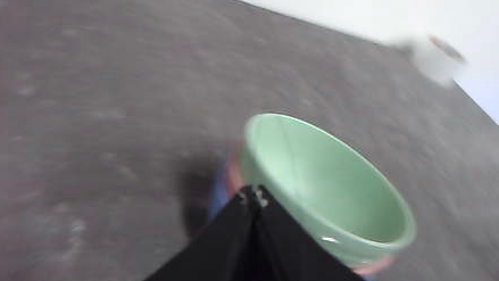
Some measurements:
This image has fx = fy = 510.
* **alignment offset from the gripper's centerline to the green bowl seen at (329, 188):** Right: 6.9 cm; down: 17.2 cm
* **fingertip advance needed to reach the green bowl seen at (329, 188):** 31.0 cm
